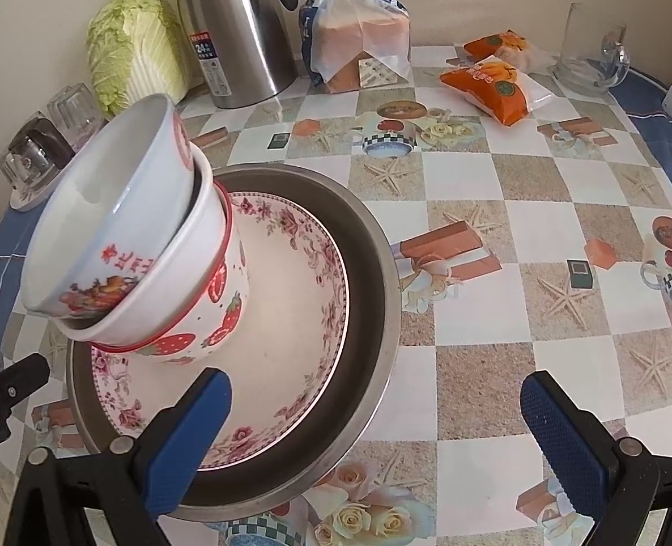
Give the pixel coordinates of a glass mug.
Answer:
[588, 51]

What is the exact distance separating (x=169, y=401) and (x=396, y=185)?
9.44 inches

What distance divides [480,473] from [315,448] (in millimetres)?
104

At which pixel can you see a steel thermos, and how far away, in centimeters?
[236, 11], 30.4 centimeters

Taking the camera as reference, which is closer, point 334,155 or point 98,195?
point 98,195

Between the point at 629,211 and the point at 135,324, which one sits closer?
the point at 135,324

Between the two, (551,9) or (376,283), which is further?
(551,9)

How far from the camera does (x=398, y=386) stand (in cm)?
20.4

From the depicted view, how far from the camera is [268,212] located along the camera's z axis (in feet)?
0.752

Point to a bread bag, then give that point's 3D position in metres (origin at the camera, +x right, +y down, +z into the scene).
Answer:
(356, 34), at (0.014, -0.245, 0.297)

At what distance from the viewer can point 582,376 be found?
0.587ft

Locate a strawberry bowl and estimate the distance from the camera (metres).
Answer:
[213, 317], 0.162 metres

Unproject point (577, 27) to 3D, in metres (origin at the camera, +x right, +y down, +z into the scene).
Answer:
(0.294, -0.314, 0.277)

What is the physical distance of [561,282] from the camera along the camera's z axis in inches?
8.47

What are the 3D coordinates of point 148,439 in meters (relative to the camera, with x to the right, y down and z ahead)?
(-0.049, 0.042, 0.072)

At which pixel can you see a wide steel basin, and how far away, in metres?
(366, 276), 0.181 metres

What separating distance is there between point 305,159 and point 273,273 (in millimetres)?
147

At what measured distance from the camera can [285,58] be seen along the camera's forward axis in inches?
15.26

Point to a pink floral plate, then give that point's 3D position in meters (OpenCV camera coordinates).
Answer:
(298, 312), at (-0.022, 0.023, 0.206)

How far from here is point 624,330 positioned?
184mm

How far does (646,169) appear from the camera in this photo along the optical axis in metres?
0.248

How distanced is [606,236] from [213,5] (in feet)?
1.525

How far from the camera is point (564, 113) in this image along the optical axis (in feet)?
1.006
